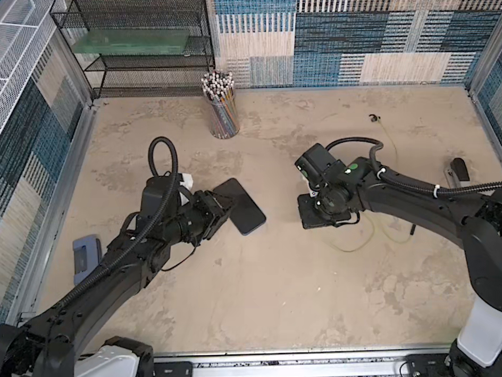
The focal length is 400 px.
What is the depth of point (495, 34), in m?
1.100
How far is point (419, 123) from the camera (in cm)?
115.5
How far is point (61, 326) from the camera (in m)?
0.456
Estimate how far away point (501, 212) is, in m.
0.521
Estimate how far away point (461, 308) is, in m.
0.833
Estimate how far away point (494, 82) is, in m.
1.168
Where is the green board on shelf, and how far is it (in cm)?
(103, 42), 99.6 cm
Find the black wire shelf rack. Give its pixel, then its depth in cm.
(131, 35), 108.9 cm
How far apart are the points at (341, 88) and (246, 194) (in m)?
0.495
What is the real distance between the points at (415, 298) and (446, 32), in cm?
71.6
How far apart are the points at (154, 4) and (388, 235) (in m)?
0.816
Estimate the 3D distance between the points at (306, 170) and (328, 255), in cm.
26.6
